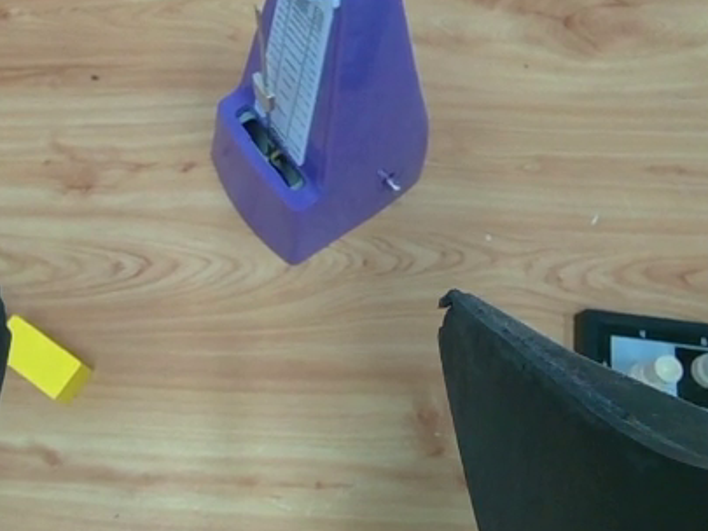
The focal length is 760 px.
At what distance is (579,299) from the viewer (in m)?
0.46

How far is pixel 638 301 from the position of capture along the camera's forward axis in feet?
1.52

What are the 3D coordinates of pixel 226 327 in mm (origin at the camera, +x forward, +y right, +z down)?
(436, -75, 36)

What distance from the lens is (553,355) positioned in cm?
11.6

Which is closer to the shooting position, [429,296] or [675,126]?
[429,296]

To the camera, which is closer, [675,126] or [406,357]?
[406,357]

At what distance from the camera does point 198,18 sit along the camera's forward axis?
0.50 metres

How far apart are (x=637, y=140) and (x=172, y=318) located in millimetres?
305

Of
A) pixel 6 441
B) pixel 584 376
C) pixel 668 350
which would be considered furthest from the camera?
pixel 668 350

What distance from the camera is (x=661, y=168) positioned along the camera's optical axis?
48.9cm

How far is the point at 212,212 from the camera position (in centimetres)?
45.7

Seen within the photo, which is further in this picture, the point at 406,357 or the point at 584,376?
the point at 406,357

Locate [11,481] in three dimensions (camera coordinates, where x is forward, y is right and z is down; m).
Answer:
(0.399, -0.189, 0.120)

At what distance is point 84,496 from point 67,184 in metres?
0.19

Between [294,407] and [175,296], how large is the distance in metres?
0.10

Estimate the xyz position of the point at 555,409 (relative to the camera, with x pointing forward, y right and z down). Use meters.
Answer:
(0.106, 0.026, 0.019)

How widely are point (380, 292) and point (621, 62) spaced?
22.3cm

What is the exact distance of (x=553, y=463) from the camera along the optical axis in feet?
0.35

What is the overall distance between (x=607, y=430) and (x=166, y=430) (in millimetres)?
357

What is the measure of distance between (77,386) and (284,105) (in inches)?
7.64

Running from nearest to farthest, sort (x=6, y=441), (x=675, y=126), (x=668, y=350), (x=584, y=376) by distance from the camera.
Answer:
1. (x=584, y=376)
2. (x=6, y=441)
3. (x=668, y=350)
4. (x=675, y=126)

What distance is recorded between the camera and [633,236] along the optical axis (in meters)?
0.47

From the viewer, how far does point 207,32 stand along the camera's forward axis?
1.626 feet
